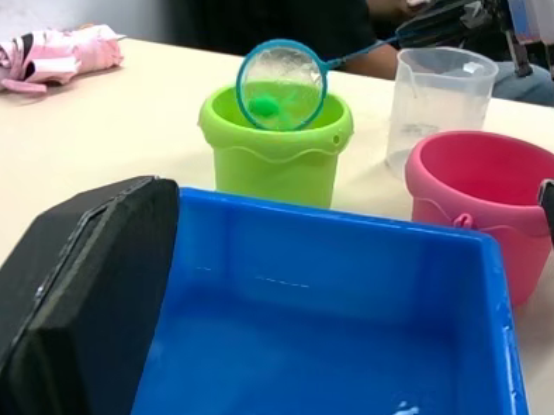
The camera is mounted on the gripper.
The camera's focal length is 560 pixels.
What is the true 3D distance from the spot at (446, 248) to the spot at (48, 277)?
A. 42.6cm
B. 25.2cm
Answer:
B
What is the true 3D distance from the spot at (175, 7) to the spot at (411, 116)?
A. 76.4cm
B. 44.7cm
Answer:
A
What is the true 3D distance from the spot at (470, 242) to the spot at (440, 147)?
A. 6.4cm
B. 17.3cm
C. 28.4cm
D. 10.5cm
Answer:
D
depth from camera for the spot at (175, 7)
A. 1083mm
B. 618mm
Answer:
A
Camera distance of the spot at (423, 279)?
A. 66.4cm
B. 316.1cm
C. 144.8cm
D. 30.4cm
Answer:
D
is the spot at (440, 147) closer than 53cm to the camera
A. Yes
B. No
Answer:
A
